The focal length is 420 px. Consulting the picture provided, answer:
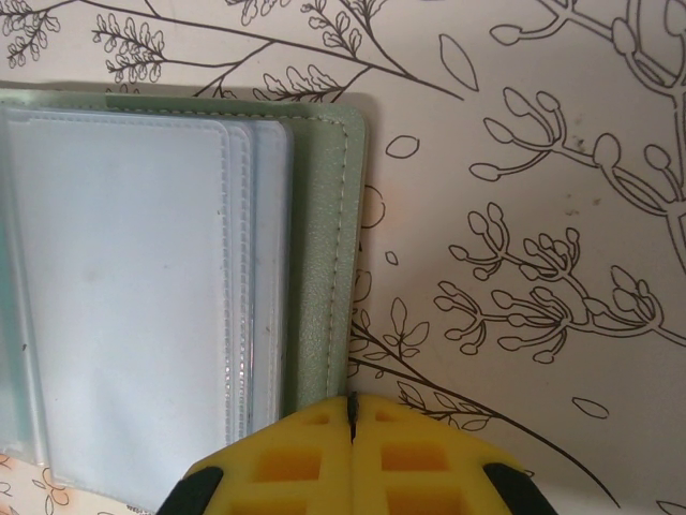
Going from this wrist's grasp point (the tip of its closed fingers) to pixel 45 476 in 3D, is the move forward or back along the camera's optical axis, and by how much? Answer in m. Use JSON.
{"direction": "forward", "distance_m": 0.036}

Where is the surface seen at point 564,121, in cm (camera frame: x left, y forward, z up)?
(-3.7, 7.1, 2.3)

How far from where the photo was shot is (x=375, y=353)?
9.0 centimetres

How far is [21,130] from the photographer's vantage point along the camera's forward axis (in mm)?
95

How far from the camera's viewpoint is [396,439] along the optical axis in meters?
0.071

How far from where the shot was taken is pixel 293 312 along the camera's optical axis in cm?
8.7

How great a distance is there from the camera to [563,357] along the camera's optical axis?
7.9 centimetres

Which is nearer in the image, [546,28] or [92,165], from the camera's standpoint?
[546,28]

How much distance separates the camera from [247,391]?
90 mm

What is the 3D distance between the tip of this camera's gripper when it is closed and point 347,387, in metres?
0.007

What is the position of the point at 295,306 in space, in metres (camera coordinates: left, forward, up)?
(0.011, 0.087, -0.010)

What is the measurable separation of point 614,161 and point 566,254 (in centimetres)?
1.8

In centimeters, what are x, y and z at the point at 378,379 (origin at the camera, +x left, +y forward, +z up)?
(-0.7, 9.1, -2.6)

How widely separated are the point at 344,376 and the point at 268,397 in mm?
17

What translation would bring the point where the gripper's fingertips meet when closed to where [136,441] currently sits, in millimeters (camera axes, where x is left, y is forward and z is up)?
(54, 10, -10)

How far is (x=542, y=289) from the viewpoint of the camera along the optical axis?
78 mm

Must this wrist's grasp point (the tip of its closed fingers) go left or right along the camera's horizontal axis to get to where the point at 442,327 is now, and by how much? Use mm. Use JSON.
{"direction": "right", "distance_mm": 18}

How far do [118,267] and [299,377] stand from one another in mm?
48

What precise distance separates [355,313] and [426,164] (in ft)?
0.111

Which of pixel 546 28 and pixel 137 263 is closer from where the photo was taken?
pixel 546 28

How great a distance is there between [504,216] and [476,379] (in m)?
0.033

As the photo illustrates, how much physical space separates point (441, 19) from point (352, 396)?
2.95 inches

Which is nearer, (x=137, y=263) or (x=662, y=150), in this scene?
(x=662, y=150)

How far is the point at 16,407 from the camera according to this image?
0.378 ft

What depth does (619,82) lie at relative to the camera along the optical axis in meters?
0.068
